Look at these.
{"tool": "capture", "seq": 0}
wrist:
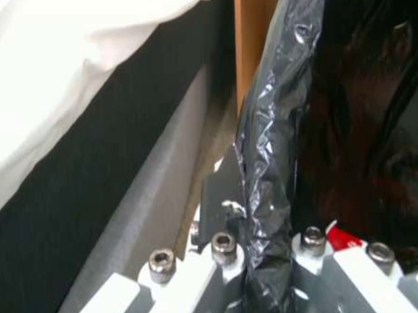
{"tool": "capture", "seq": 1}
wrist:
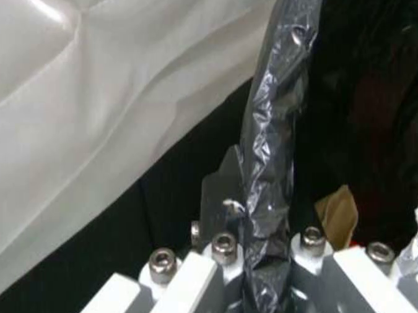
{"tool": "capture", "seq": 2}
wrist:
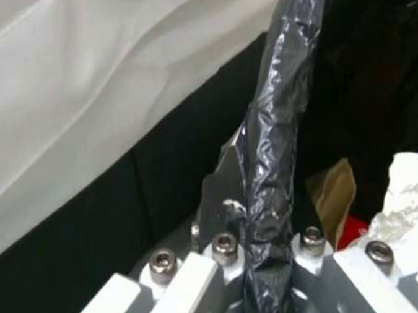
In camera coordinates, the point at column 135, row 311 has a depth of 7cm.
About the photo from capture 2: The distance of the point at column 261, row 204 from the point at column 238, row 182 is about 2cm.
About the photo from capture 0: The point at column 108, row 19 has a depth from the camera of 26cm.
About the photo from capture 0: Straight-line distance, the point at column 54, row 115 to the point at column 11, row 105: 3cm.
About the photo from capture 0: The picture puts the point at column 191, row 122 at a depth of 51cm.
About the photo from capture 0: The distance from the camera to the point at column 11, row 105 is 17cm.
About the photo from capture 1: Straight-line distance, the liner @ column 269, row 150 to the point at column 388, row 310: 5cm.
